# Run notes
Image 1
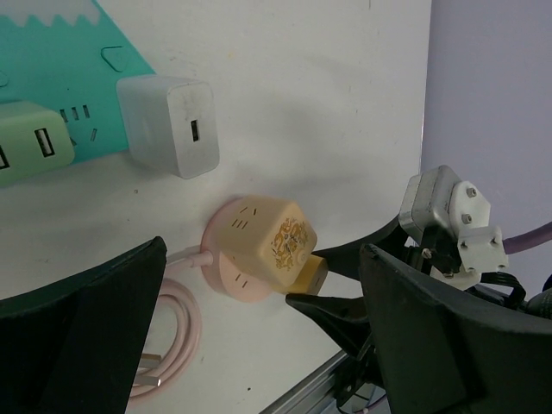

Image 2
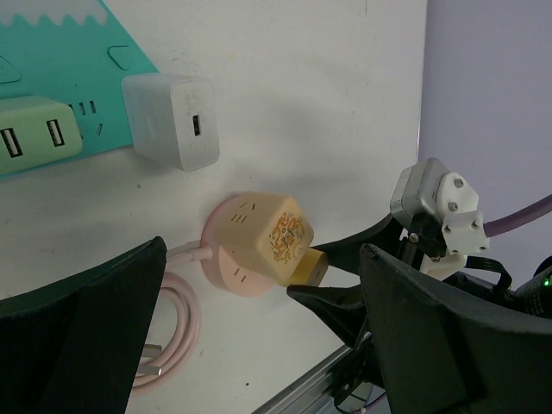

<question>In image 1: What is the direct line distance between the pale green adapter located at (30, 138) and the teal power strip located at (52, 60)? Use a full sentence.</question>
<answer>The distance separating the pale green adapter located at (30, 138) and the teal power strip located at (52, 60) is roughly 0.061 metres.</answer>
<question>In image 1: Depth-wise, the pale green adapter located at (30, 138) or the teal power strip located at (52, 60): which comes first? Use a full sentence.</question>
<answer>Looking at the pale green adapter located at (30, 138) and the teal power strip located at (52, 60), the camera sits closer to the pale green adapter.</answer>
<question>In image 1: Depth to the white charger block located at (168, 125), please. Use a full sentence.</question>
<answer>Seen from the camera, the white charger block located at (168, 125) lies at a depth of 0.184 metres.</answer>
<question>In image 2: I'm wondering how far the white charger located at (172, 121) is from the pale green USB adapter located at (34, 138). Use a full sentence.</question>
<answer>The distance of the pale green USB adapter located at (34, 138) from the white charger located at (172, 121) is about 0.068 metres.</answer>
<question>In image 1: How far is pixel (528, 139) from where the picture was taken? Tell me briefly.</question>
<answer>Pixel (528, 139) is at a depth of 0.636 metres.</answer>
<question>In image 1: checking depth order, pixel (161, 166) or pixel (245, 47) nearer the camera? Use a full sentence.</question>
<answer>Of pixel (245, 47) and pixel (161, 166), the one nearer the lens is pixel (161, 166).</answer>
